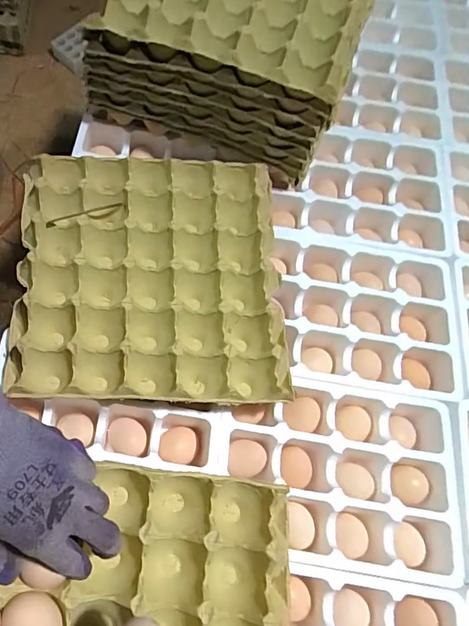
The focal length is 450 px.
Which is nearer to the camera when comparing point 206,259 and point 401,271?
point 206,259

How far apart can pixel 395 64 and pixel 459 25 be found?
0.15 metres

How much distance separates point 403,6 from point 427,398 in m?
0.65

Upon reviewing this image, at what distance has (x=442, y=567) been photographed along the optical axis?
0.46m

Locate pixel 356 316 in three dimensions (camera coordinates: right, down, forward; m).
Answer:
(0.142, 0.012, 0.612)

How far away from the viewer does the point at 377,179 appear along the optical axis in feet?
2.24

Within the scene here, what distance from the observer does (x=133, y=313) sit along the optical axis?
45.0 cm

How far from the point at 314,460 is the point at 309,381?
0.276ft

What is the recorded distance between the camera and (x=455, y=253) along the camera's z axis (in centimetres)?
64.2

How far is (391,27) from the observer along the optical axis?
0.82 m

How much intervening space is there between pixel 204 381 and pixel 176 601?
0.21 m

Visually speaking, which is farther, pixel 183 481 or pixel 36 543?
pixel 183 481

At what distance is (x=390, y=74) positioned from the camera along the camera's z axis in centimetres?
78.3

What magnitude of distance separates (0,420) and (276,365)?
0.28 meters

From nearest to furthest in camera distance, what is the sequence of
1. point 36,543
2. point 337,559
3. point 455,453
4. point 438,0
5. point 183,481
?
1. point 36,543
2. point 183,481
3. point 337,559
4. point 455,453
5. point 438,0

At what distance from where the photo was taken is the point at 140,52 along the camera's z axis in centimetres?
49.6

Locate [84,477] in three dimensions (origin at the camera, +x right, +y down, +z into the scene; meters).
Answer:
(-0.100, 0.112, 0.275)

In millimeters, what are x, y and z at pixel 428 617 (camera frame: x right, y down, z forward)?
(179, 294, 448)

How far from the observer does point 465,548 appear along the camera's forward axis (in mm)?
469

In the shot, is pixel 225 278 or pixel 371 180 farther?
pixel 371 180

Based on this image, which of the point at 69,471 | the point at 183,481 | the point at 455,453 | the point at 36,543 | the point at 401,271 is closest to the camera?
the point at 36,543

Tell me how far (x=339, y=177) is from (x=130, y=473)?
1.639 feet

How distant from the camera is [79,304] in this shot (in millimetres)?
429
